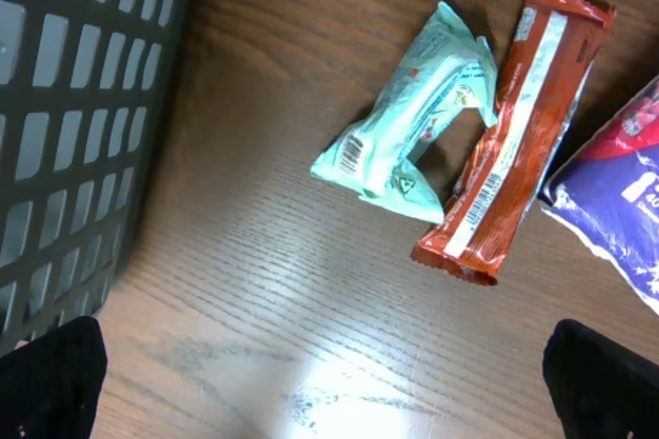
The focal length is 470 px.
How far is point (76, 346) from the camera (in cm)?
9.0
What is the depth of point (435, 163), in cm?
29.1
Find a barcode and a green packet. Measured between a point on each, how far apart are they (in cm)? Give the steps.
Barcode: pixel (353, 145), depth ≈ 26.0 cm
Green packet: pixel (442, 80), depth ≈ 23.9 cm
Gap in the image plane ≈ 5.4 cm
Depth gap = 26.0 − 23.9 = 2.1 cm
Distance = √(gap in the image plane² + depth gap²) = √(5.4² + 2.1²) = 5.8 cm
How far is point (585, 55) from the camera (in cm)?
24.4
